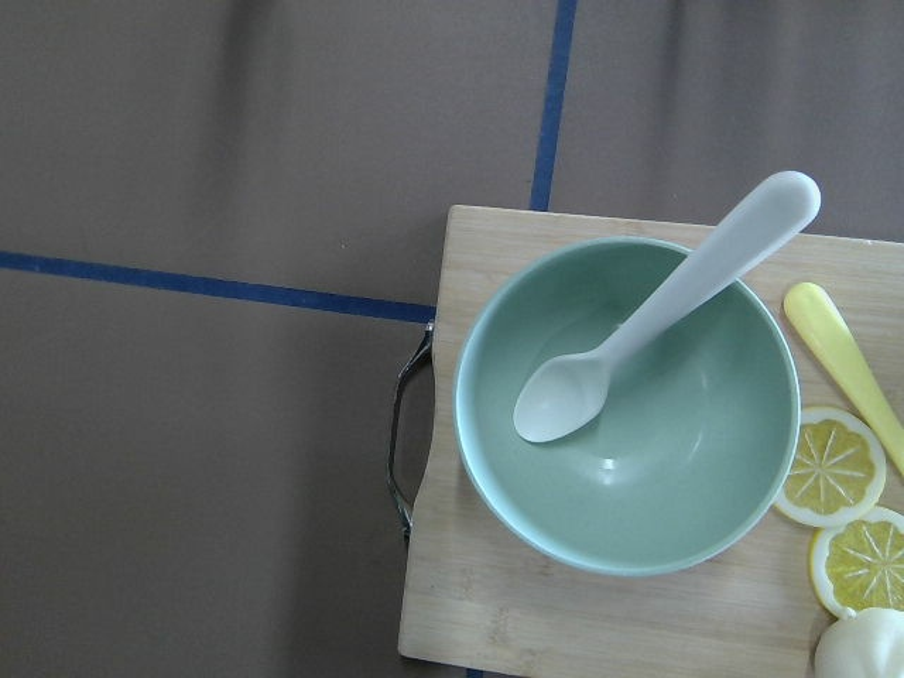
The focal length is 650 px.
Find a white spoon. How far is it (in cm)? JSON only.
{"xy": [562, 394], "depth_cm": 30.2}
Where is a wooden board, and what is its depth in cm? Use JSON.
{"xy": [495, 606], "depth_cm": 33.6}
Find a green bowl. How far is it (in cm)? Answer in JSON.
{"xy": [667, 479], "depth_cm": 29.5}
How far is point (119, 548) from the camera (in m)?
0.374
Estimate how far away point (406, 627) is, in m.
0.340
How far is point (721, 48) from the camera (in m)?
0.348
